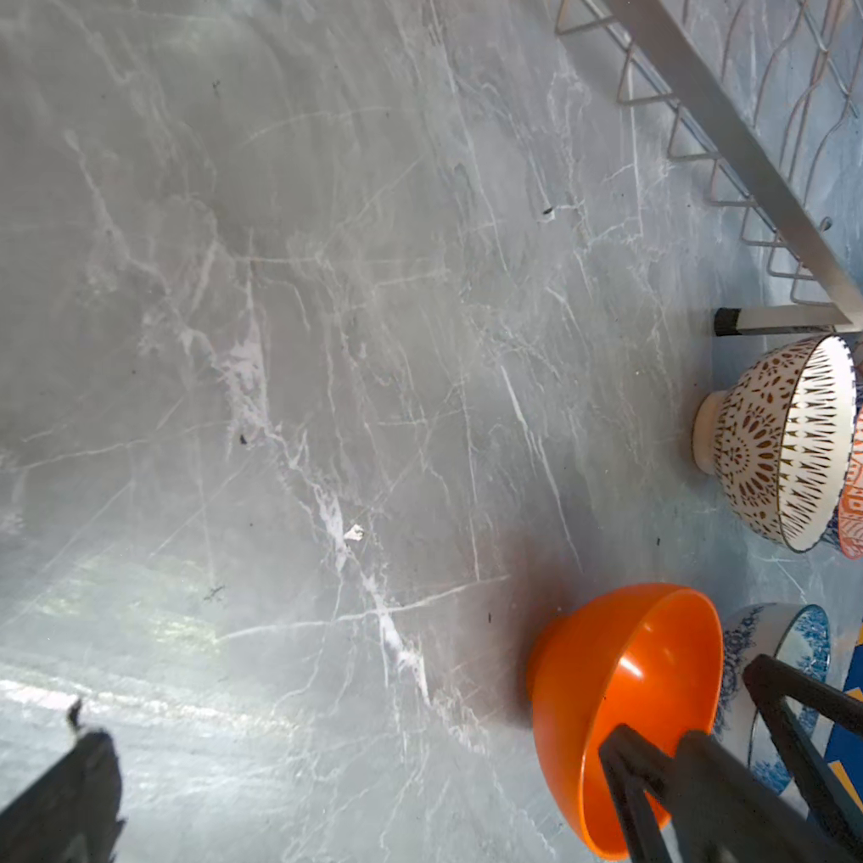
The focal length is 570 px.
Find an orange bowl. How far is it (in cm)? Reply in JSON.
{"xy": [608, 664], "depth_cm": 22.5}
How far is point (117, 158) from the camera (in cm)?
14.7
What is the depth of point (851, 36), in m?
0.412
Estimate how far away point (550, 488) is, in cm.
27.3
